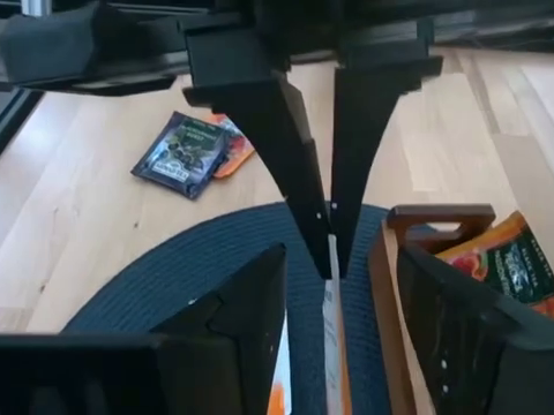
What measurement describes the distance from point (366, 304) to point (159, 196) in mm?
190

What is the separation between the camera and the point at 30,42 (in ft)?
0.363

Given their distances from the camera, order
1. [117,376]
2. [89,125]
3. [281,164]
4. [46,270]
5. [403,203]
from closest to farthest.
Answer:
[117,376]
[281,164]
[46,270]
[403,203]
[89,125]

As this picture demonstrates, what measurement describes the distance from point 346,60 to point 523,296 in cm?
18.1

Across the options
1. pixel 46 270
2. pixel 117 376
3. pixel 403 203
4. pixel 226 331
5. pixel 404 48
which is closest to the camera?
pixel 117 376

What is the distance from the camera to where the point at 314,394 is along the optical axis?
229mm

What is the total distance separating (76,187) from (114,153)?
4.5 centimetres

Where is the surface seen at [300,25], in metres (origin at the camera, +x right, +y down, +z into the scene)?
(0.007, -0.054, 0.111)

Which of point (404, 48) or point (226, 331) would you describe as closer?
point (226, 331)

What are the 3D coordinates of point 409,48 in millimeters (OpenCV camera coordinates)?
(37, -44, 101)

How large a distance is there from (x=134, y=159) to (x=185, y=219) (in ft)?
0.283

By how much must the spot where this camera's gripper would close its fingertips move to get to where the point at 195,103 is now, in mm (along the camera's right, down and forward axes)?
(-43, -49, 6)

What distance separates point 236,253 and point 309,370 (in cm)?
10.0

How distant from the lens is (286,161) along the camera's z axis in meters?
0.123

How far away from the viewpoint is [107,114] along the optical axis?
386 millimetres

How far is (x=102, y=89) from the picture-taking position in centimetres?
14.9

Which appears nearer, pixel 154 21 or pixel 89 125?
pixel 154 21

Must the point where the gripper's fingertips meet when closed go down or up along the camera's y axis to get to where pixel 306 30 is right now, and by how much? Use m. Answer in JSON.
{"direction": "up", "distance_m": 0.071}

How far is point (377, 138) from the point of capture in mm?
114

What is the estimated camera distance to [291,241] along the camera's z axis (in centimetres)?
29.3

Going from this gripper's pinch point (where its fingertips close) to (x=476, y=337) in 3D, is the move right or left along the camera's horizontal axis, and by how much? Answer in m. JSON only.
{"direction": "right", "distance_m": 0.018}

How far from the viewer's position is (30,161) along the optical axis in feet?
1.144

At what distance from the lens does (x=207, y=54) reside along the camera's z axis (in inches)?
4.38

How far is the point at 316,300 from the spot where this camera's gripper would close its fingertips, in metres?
0.164

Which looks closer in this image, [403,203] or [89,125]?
[403,203]

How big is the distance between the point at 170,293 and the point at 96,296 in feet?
0.165

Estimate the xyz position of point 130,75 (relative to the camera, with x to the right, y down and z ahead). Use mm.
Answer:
(-50, -46, 133)
